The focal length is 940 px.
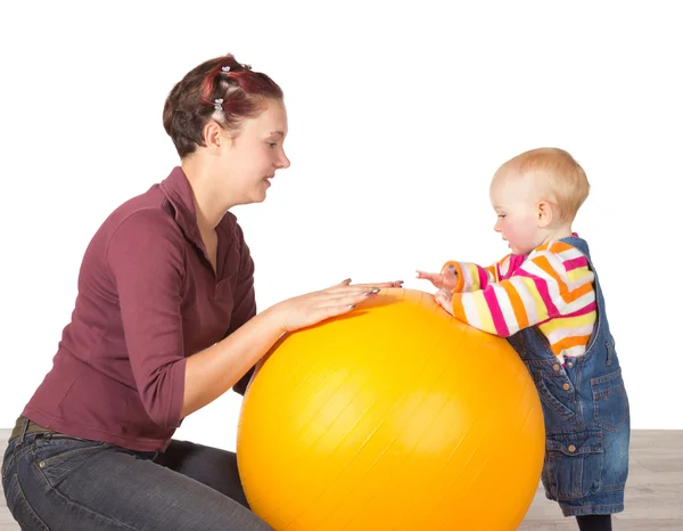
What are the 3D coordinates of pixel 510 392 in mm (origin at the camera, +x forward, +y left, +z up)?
(2225, -399, -299)

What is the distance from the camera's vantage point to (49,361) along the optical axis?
5.26 metres

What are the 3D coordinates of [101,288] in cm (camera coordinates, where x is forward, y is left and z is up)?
(235, 60, -6)

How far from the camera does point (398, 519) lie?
2.12m

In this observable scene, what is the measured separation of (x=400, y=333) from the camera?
7.22 ft

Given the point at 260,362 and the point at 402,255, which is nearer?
the point at 260,362

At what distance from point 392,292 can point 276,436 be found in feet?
1.56

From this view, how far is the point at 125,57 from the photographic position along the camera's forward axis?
16.9ft

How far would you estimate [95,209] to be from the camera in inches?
204

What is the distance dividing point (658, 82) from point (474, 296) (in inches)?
138

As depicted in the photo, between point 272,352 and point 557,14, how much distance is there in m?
3.65

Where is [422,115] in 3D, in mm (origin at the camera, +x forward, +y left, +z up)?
(5301, -458, 842)

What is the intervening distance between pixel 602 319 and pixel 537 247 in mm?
263

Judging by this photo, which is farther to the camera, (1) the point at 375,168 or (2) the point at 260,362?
(1) the point at 375,168

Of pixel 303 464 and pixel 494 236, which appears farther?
pixel 494 236

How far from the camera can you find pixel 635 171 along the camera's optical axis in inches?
211

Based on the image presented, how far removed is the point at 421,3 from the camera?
5250mm

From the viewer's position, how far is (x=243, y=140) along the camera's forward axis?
2480 millimetres

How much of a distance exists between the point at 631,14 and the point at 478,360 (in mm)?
3740

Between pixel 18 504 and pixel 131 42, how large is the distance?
3.40 m

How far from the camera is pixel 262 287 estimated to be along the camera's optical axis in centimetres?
519
